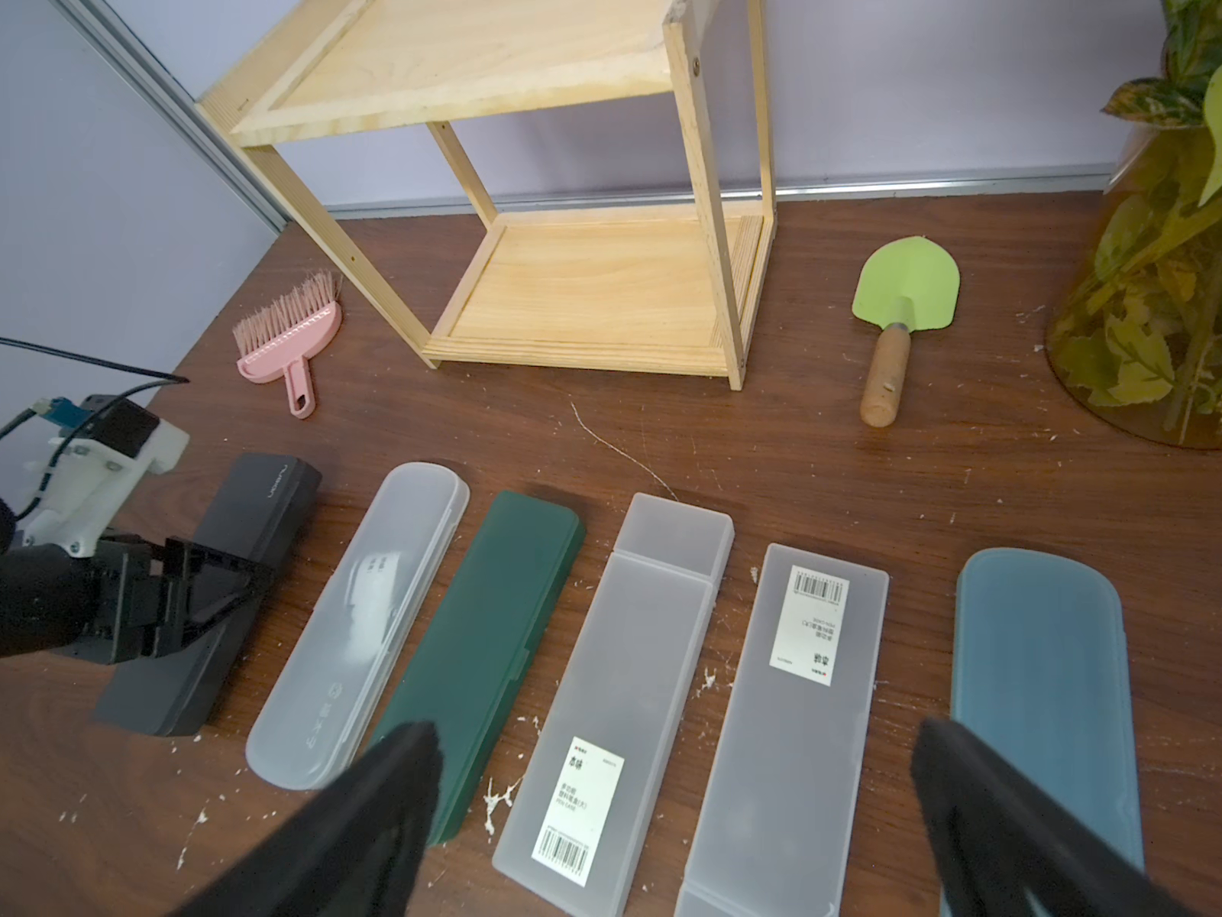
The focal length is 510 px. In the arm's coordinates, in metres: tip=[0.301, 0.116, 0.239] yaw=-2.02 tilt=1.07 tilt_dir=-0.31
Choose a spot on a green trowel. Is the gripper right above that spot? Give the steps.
Green trowel: at (905, 297)
Where the gripper would land: (757, 805)
Offset right in the picture ≈ 0.146 m
Offset up in the picture ≈ 0.317 m
Picture right, in the arm's axes = (cos(yaw), sin(yaw)) = (cos(-2.02), sin(-2.02)) = (-0.434, -0.901)
Picture up, in the arm's axes = (-sin(yaw), cos(yaw)) = (0.901, -0.434)
Move = offset right × picture right + offset up × picture up = 0.146 × (-0.434, -0.901) + 0.317 × (0.901, -0.434) = (0.222, -0.269) m
Target = tip + move = (0.301, 0.116) + (0.222, -0.269) = (0.523, -0.153) m
Distance to move = √(0.222² + (-0.269)²) = 0.349 m
Lined up (within 0.02 m)? 0.349 ≥ 0.02, so no
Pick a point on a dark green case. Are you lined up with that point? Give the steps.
Dark green case: at (457, 689)
Where the gripper would land: (757, 805)
Offset right in the picture ≈ -0.184 m
Offset up in the picture ≈ 0.058 m
Picture right, in the arm's axes = (cos(yaw), sin(yaw)) = (cos(-2.02), sin(-2.02)) = (-0.434, -0.901)
Picture up, in the arm's axes = (-sin(yaw), cos(yaw)) = (0.901, -0.434)
Move = offset right × picture right + offset up × picture up = -0.184 × (-0.434, -0.901) + 0.058 × (0.901, -0.434) = (0.132, 0.141) m
Target = tip + move = (0.301, 0.116) + (0.132, 0.141) = (0.433, 0.257) m
Distance to move = √(0.132² + 0.141²) = 0.193 m
Lined up (within 0.02 m)? 0.193 ≥ 0.02, so no
